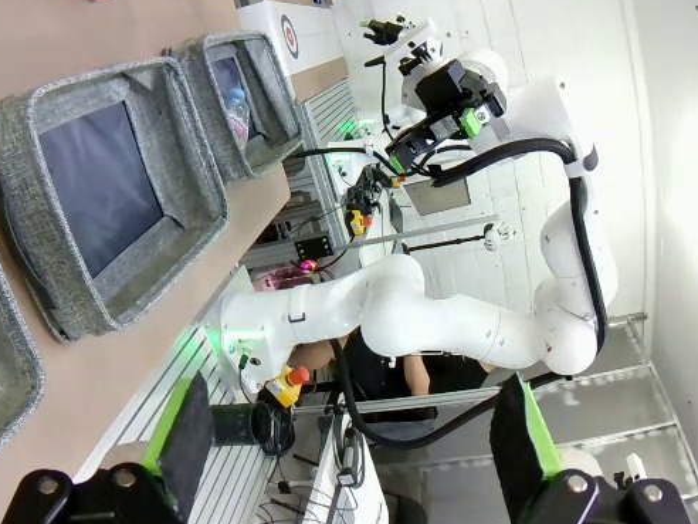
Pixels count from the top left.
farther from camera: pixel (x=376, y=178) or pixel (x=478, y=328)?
Pixel (x=376, y=178)
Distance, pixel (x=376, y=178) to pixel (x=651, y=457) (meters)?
2.3 m
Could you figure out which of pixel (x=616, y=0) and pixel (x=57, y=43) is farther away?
Pixel (x=616, y=0)
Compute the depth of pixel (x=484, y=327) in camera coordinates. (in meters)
0.9 m
